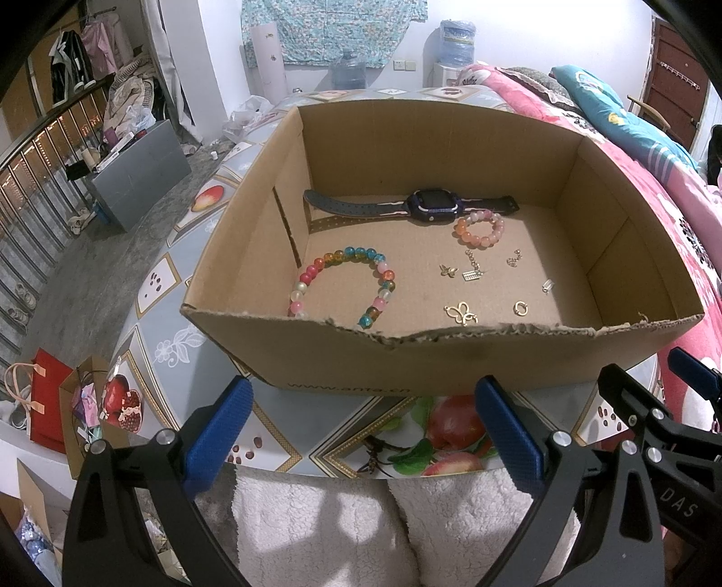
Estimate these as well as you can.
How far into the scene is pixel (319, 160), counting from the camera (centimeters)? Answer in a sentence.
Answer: From where the picture was taken, pixel (319, 160) is about 26 centimeters away.
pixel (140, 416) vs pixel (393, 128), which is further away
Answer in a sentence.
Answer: Of the two, pixel (140, 416) and pixel (393, 128), the farther is pixel (393, 128).
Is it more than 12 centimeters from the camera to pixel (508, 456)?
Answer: no
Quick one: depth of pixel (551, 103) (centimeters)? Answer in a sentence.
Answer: Pixel (551, 103) sits 48 centimeters from the camera.
